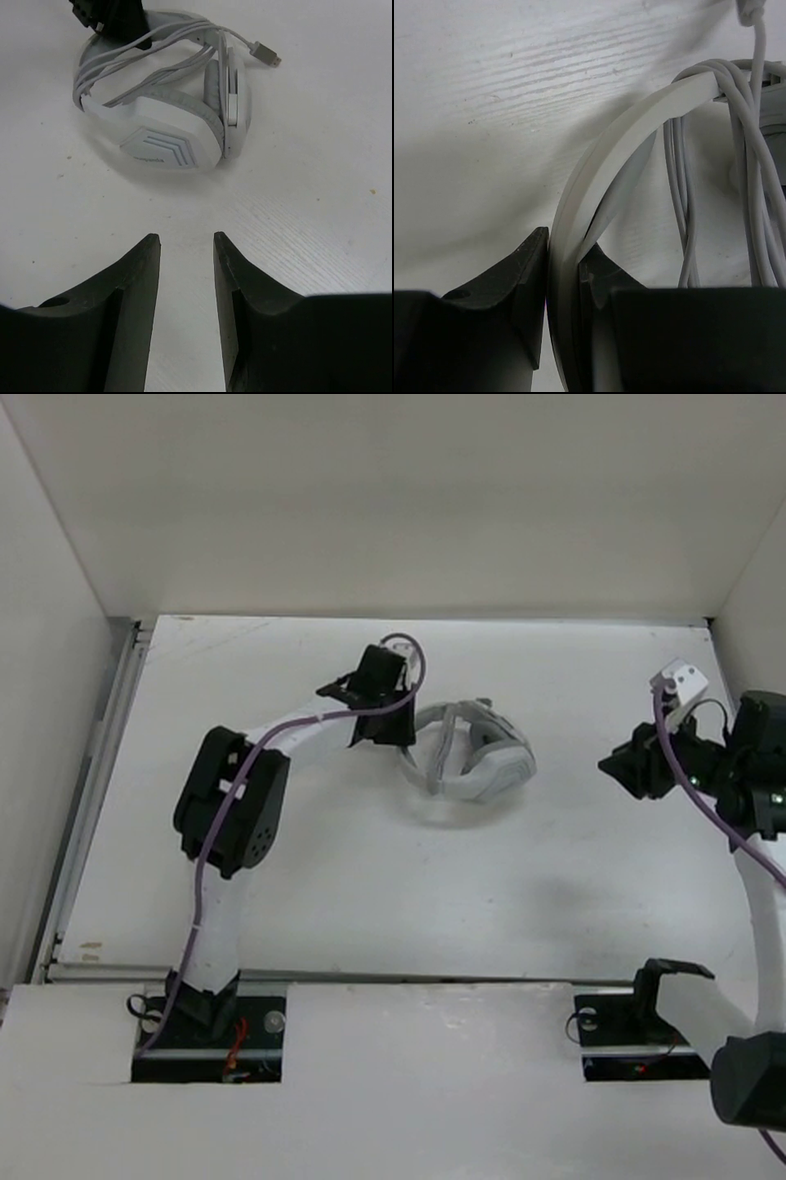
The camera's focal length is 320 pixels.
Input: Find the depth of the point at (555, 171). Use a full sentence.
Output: In this image, the depth of the point at (555, 171) is roughly 176 millimeters.
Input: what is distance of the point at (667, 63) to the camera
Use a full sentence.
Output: Relative to the camera, the point at (667, 63) sits at a depth of 182 millimeters.
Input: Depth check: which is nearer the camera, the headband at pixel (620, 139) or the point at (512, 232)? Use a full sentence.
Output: Between the headband at pixel (620, 139) and the point at (512, 232), the one closer to the camera is the headband at pixel (620, 139).
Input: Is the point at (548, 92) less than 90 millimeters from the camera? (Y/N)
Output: N
